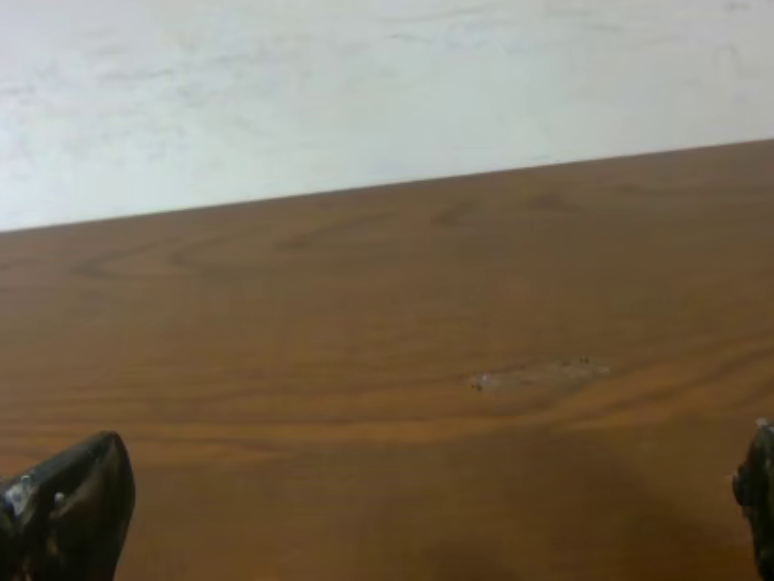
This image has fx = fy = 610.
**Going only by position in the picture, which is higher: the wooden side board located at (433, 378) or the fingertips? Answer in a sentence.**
The wooden side board located at (433, 378) is higher in the picture.

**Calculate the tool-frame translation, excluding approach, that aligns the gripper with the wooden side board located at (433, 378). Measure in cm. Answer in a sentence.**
It's 0.3 centimetres to the right and 13.6 centimetres down.

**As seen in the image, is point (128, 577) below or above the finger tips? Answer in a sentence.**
In the image, point (128, 577) is below the finger tips.

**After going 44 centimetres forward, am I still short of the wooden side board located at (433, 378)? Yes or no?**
No

